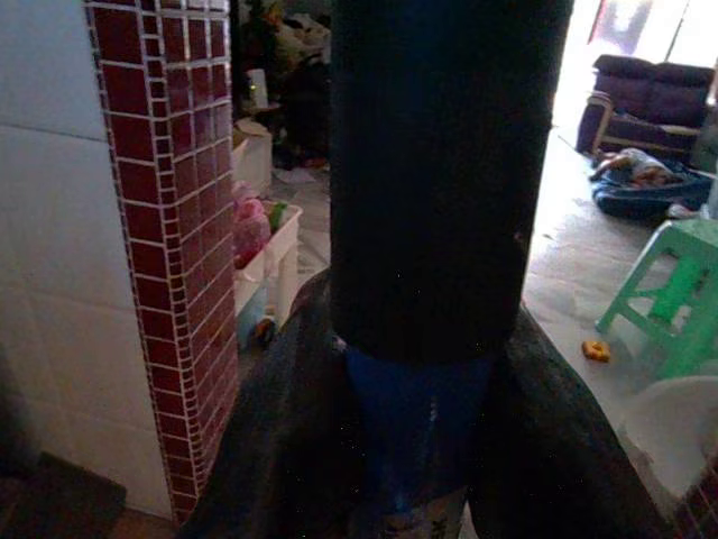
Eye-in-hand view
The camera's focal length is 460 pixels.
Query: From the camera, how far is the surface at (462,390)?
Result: The range from the camera to the surface at (462,390) is 0.060 metres.
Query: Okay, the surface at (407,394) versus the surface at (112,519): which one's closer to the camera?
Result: Checking the surface at (407,394) against the surface at (112,519), the one with less depth is the surface at (407,394).
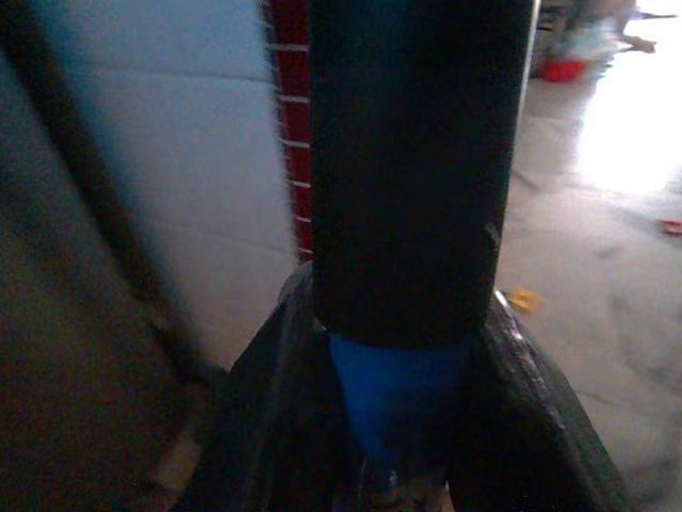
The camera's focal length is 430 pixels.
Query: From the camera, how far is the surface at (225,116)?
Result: The range from the camera to the surface at (225,116) is 0.496 metres.
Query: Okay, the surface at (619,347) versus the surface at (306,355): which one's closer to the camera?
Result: Checking the surface at (619,347) against the surface at (306,355), the one with less depth is the surface at (306,355).
